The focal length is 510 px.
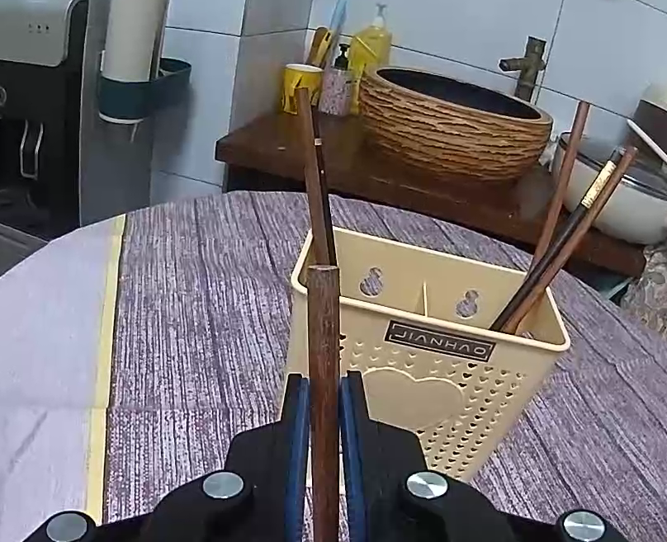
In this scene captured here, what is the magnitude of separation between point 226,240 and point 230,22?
487 millimetres

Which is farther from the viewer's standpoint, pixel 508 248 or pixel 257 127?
pixel 257 127

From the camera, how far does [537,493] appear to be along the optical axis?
1.076 ft

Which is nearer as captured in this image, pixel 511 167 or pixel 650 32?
pixel 511 167

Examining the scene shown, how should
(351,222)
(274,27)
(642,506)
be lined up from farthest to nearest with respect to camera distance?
(274,27) → (351,222) → (642,506)

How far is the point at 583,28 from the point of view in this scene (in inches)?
39.16

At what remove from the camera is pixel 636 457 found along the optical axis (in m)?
0.37

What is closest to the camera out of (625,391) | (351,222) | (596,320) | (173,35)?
(625,391)

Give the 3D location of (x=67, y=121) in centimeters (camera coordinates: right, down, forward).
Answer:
(-40.2, -22.4, 66.6)

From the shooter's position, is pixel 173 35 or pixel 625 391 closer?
pixel 625 391

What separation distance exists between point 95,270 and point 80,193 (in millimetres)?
373

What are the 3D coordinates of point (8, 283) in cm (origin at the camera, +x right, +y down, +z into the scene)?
(-30.5, 1.3, 40.6)

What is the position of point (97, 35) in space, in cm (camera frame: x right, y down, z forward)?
(-35.3, -35.1, 64.0)

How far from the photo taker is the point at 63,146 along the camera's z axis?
2.252ft

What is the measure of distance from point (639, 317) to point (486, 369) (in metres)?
0.73

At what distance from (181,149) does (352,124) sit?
364mm

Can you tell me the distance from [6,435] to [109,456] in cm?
7.6

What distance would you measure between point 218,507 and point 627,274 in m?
0.89

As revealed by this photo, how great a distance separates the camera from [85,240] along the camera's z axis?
1.612ft

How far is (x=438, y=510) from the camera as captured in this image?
0.07m

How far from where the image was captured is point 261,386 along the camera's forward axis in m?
0.38

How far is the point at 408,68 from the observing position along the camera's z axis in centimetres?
114.4

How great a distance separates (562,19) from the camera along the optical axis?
3.274 feet
